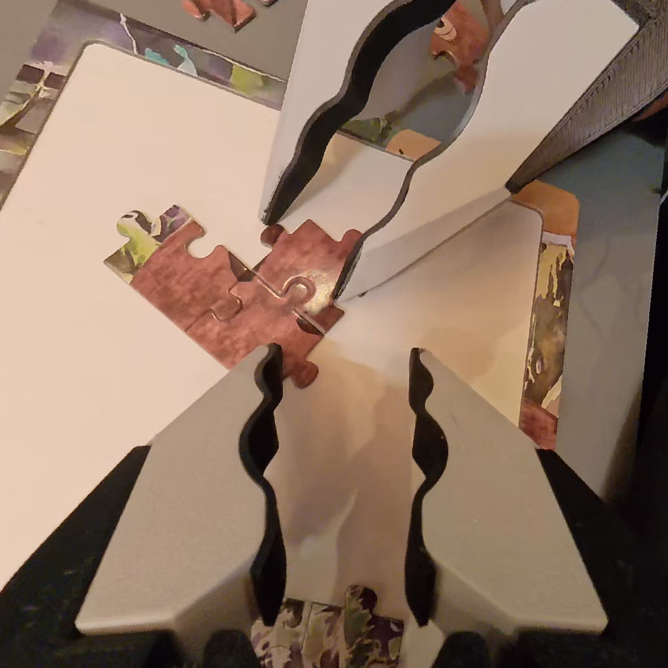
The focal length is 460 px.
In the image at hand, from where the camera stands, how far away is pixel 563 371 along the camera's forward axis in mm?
177

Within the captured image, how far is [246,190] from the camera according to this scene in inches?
6.98

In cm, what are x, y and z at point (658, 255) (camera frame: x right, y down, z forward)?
(15.7, -3.6, 22.2)

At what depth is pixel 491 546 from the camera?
6.8cm

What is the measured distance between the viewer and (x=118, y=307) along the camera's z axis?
0.499 feet

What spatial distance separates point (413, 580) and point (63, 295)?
0.441 feet

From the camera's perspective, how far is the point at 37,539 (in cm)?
12.3

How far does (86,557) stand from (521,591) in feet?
0.218

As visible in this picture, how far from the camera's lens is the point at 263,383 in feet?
0.377

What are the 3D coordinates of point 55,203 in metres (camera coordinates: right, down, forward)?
(-0.090, -0.040, 0.161)

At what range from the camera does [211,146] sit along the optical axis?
18.1 cm

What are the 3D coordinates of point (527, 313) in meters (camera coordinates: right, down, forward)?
(0.078, -0.007, 0.183)

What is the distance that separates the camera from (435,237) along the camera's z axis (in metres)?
0.140

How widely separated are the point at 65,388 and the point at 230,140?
0.347 ft

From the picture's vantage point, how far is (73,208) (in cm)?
16.1
